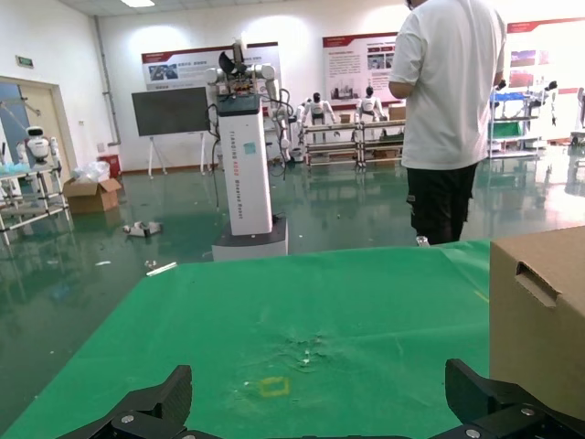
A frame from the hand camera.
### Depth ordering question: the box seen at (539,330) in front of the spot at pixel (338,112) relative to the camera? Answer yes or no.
yes

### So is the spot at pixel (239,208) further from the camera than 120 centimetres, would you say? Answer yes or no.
yes

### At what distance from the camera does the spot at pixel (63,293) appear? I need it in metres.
2.775 metres from the camera.

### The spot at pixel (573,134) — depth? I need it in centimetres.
The camera is 603.6 centimetres from the spot at pixel (573,134).

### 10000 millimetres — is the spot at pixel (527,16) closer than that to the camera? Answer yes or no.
yes

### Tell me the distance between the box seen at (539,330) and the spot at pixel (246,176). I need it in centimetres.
My estimate is 214.7 centimetres.

